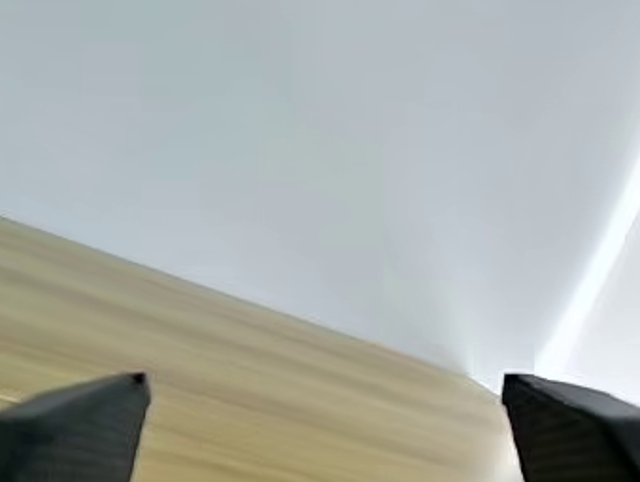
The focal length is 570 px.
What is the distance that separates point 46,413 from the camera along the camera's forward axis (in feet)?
0.214

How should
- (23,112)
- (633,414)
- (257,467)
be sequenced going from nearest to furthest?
(633,414), (257,467), (23,112)

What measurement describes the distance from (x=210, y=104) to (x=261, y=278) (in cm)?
19.0

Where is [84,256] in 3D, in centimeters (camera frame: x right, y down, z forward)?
(-23.9, 1.4, 56.9)

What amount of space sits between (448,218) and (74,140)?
0.423m

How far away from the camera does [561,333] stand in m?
0.768

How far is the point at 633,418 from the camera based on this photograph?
0.231 ft

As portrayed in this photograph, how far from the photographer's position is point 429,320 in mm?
731

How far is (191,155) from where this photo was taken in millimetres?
608

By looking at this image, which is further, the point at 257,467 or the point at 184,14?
the point at 184,14

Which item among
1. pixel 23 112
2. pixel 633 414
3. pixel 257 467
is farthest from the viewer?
pixel 23 112

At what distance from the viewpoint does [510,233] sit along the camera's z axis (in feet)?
2.415

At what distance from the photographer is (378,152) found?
67.0 centimetres

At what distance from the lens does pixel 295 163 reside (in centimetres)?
64.3

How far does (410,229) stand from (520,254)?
151 millimetres

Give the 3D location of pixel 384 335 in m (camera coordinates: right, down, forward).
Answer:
(0.081, 0.119, 0.724)

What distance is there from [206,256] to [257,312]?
0.085m

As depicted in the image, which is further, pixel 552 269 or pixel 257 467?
pixel 552 269

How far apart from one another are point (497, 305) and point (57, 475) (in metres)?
0.736

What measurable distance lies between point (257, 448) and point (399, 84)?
455mm

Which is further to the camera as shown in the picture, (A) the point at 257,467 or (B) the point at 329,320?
(B) the point at 329,320

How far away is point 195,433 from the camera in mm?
324

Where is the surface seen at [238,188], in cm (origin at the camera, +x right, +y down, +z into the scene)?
(-8.8, -5.5, 62.9)
